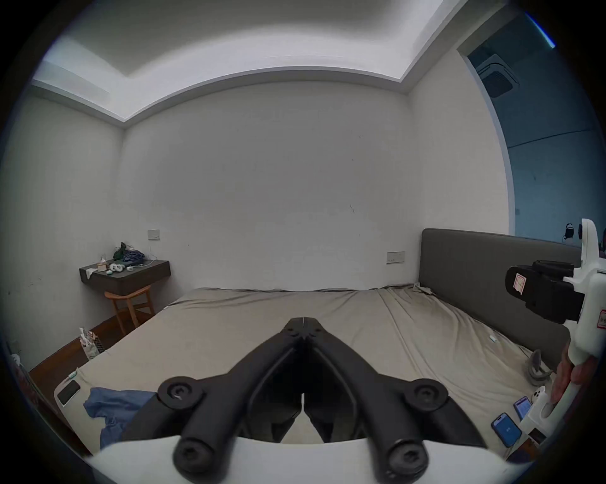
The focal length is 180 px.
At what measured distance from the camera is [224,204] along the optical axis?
1.313 m

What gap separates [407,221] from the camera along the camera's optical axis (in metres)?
1.348

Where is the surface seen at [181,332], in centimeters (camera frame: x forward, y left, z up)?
(73.6, 64.6, -47.7)

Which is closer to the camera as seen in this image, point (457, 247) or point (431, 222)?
point (457, 247)

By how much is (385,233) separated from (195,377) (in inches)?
59.38

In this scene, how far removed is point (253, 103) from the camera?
3.969 ft

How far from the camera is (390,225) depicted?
4.432 feet

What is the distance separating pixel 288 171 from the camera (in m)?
1.292

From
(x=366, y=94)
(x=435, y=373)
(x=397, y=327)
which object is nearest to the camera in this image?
(x=435, y=373)

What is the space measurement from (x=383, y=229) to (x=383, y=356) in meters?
0.995

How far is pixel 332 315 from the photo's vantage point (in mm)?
1004

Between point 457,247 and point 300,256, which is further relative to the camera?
point 300,256

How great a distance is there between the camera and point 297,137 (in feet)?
4.131

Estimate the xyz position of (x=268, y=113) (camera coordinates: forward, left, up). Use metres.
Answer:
(1.226, 0.288, 1.082)

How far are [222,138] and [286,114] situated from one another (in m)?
0.566

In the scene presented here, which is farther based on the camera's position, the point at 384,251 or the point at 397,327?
the point at 384,251

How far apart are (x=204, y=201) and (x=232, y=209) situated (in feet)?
0.877

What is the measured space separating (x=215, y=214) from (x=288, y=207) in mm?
599

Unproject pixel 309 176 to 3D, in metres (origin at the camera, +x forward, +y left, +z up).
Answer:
(1.299, -0.049, 0.505)

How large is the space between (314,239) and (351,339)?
0.789 metres

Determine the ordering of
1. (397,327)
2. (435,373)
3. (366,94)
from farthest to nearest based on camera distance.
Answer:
(366,94), (397,327), (435,373)

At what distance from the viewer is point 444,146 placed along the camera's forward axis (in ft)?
3.124

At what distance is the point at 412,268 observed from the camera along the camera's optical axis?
139.8 cm
